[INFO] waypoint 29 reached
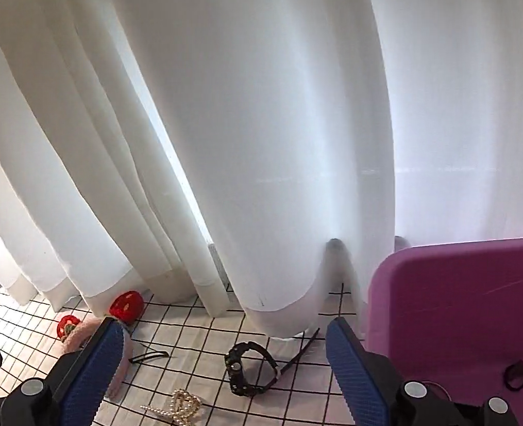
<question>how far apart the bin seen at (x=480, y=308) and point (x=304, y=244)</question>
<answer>About 202 millimeters</answer>
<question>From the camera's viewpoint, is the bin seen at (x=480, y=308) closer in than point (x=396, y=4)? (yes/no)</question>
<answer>No</answer>
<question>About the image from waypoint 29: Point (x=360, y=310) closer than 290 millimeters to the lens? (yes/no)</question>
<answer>No</answer>
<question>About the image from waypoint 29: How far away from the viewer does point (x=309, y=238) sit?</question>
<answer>About 356 millimeters</answer>
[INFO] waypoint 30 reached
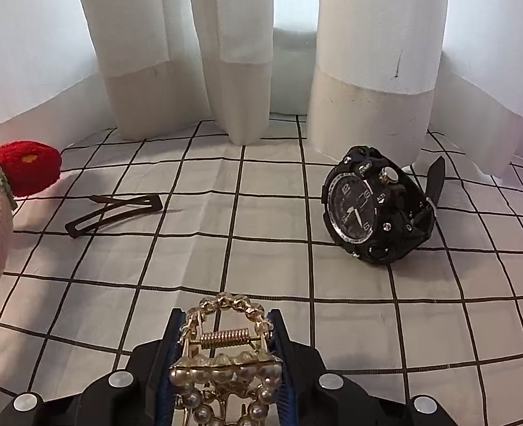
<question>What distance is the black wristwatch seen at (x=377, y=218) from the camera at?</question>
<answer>About 145 millimeters</answer>
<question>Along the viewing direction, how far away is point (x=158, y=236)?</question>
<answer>About 187 millimeters</answer>
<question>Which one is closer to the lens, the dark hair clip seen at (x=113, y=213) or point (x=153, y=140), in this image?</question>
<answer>The dark hair clip seen at (x=113, y=213)</answer>
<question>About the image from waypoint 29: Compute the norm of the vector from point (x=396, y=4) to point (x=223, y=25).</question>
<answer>About 140 millimeters</answer>
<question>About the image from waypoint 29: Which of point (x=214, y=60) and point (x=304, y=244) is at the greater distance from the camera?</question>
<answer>Point (x=304, y=244)</answer>
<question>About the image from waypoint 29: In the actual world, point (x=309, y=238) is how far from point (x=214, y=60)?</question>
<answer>About 216 millimeters</answer>
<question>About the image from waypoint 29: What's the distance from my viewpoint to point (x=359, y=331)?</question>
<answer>About 376 millimeters</answer>
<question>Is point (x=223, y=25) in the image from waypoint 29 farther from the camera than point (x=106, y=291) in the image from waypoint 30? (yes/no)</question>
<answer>Yes</answer>
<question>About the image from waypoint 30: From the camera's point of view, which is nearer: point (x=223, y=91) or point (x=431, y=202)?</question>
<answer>Point (x=431, y=202)</answer>
